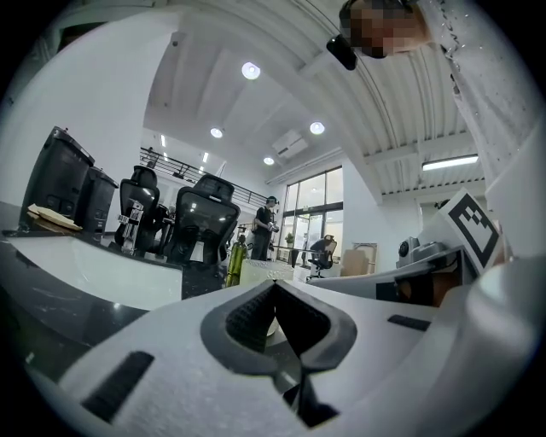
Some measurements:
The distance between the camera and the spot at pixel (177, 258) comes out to 2.6 ft.
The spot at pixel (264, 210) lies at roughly 6.9 ft from the camera.
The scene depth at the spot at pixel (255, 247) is 6.8 ft.
